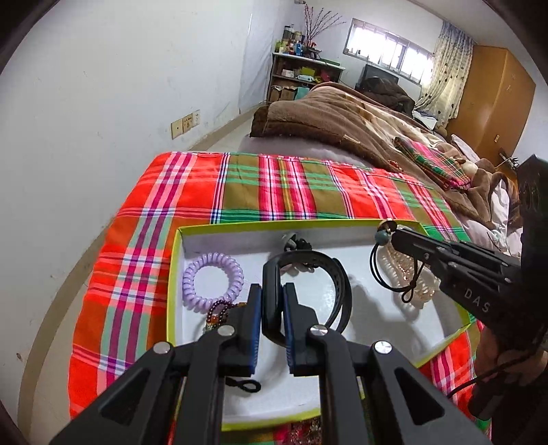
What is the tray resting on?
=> A cloth-covered bed
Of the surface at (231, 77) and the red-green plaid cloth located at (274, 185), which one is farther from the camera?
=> the surface at (231, 77)
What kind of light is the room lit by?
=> Daylight from a window
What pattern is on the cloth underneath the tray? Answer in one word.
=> Plaid
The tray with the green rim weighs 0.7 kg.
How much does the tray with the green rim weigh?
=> 0.7 kg
